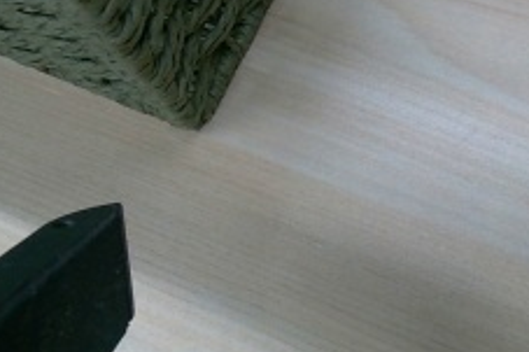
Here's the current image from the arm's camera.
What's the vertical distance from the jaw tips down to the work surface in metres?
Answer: ~0.038 meters.
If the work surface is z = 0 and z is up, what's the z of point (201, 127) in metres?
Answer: ~0.000 meters.
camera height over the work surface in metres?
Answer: ~0.148 meters.
